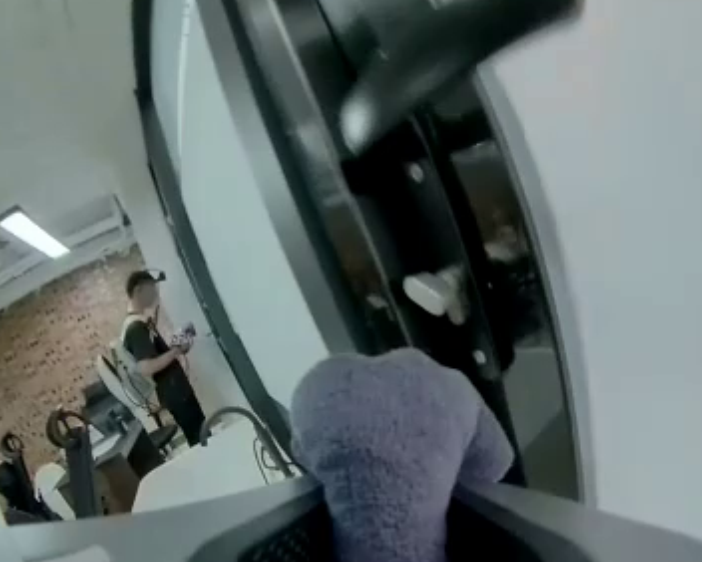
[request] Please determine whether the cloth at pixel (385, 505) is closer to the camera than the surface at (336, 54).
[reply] Yes.
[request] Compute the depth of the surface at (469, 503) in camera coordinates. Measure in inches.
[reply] Approximately 2.2 in.
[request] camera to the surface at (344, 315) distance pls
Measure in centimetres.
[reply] Somewhere near 22.4 cm.
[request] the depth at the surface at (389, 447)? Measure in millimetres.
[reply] About 55 mm.
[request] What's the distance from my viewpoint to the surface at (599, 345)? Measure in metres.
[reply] 0.128 m, roughly.
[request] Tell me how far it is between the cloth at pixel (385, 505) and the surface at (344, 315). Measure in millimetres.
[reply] About 171 mm.
